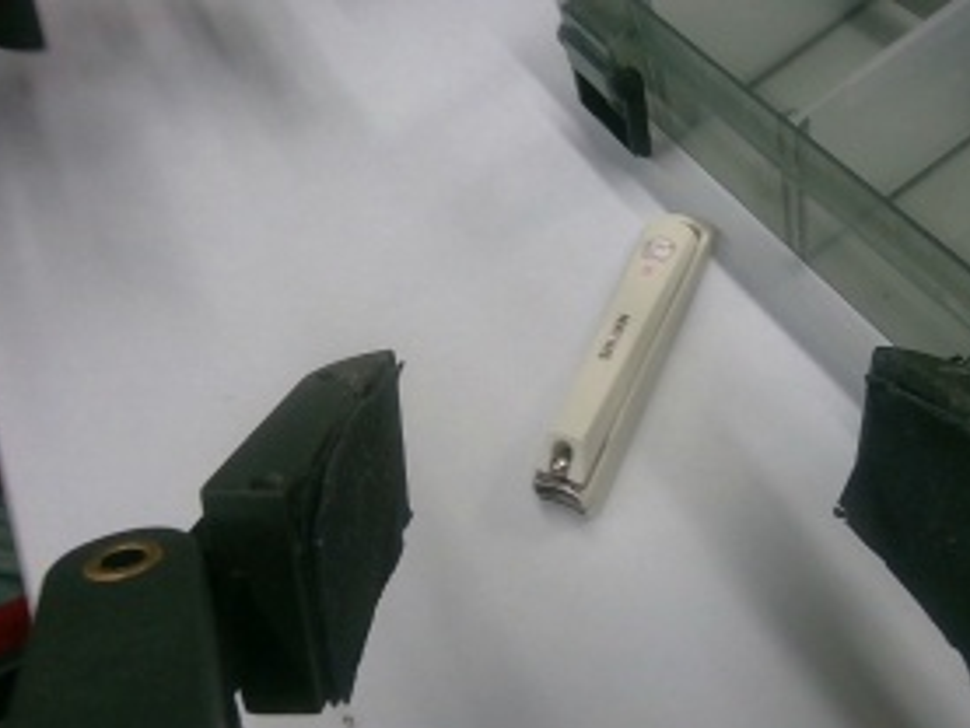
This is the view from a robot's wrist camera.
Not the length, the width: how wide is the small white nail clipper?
roughly 15 millimeters
